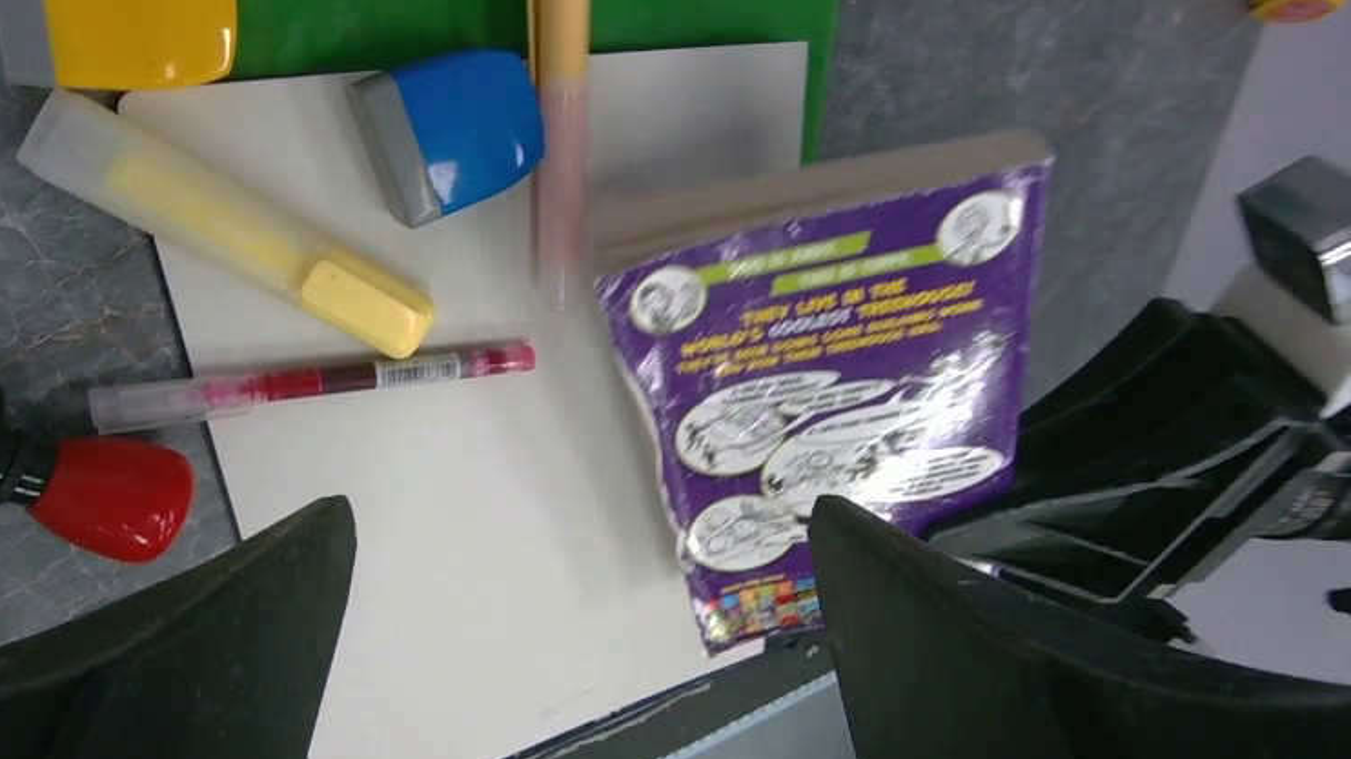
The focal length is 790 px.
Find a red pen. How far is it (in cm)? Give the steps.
Location: (157, 404)
Opposite edges: (92, 412), (533, 363)
Size in the image = √((533 - 92)² + (412 - 363)²) = 444 px
Physical size ≈ 14.0 cm
Depth = focal length × physical size / size in the image = 790 × 14.0 / 444 = 24.9 cm
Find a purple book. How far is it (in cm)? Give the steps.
Location: (822, 323)
Opposite edges: (652, 430), (1024, 358)
Size in the image = √((1024 - 652)² + (430 - 358)²) = 379 px
Physical size ≈ 12.4 cm
Depth = focal length × physical size / size in the image = 790 × 12.4 / 379 = 25.8 cm
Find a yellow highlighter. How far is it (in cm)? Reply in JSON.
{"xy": [88, 151], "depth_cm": 19.6}
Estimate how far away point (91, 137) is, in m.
0.196
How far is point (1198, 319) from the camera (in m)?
0.286
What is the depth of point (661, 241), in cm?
23.1
